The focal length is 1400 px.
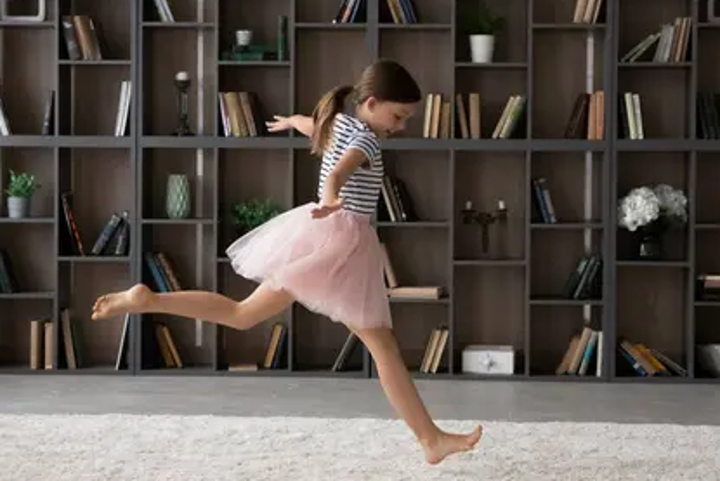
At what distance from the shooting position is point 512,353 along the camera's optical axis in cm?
711

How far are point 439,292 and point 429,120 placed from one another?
0.87m

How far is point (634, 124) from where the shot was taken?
23.1ft

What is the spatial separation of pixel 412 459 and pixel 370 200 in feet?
2.89

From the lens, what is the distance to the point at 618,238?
7176mm

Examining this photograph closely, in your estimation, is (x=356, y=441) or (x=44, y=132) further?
(x=44, y=132)

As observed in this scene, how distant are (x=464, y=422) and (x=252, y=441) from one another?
1.02m

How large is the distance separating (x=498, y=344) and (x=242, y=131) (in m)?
1.75

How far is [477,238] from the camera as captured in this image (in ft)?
24.1

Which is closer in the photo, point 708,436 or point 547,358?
point 708,436

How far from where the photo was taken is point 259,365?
7318 mm

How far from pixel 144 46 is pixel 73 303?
1.43 metres

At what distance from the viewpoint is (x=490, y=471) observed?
14.8 feet

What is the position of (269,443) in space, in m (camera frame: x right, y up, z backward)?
(-0.32, -0.72, -4.97)

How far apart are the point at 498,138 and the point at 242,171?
138cm

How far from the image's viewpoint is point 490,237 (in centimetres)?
736

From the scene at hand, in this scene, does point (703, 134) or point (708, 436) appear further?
point (703, 134)

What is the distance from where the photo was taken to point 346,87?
186 inches

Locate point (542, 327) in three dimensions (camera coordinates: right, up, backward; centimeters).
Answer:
(96, -46, -736)

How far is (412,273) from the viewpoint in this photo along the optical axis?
7.36 metres

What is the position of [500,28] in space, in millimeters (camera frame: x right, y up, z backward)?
(726, 1094, -7217)
